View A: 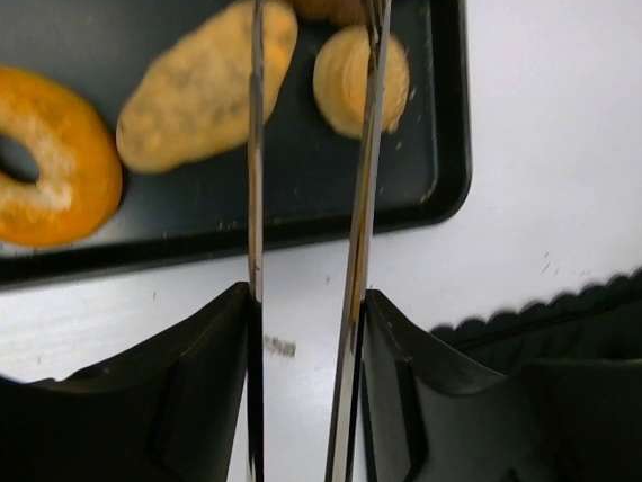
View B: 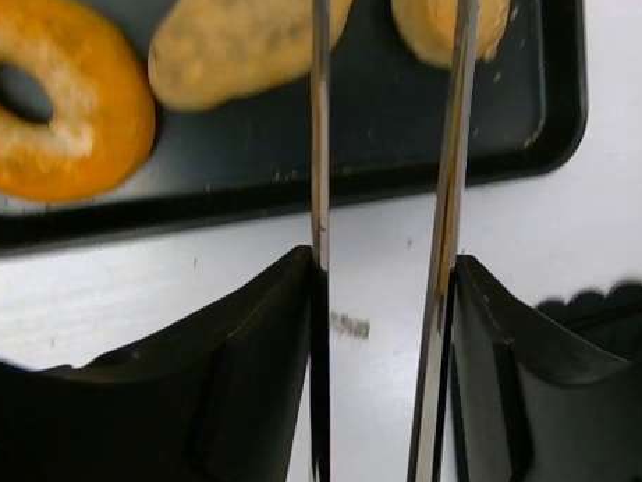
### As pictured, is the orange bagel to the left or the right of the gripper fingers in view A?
Left

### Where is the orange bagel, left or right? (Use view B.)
Left

